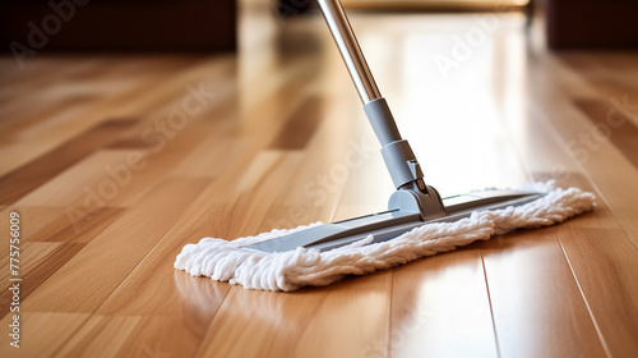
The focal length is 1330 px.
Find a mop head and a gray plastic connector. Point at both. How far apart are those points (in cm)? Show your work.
Mop head: pixel (370, 255), depth ≈ 130.6 cm
Gray plastic connector: pixel (393, 145), depth ≈ 139.6 cm
Gap across the image ≈ 11.3 cm
Depth gap = 139.6 - 130.6 = 9.0 cm
Total distance = sqrt(gap across the image^2 + depth gap^2) = sqrt(11.3^2 + 9.0^2) = 14.4 cm
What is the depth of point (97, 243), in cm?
142.1
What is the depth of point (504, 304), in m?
1.234
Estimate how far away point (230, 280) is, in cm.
128.2
